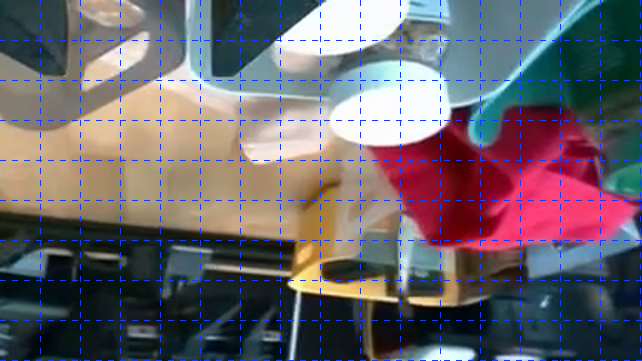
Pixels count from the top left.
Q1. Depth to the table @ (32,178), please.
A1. The distance between the camera and the table @ (32,178) comes out to 599 millimeters.

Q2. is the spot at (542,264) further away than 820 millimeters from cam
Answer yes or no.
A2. No

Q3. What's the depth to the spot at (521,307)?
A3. Seen from the camera, the spot at (521,307) lies at a depth of 3559 millimeters.

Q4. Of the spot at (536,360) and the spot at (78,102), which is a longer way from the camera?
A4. Comparing how far the spot at (536,360) and the spot at (78,102) are from the camera, the farther is the spot at (536,360).

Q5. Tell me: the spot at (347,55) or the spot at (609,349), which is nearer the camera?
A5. Between the spot at (347,55) and the spot at (609,349), the lens is nearest to the spot at (347,55).

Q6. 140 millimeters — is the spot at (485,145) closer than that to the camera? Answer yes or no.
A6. No

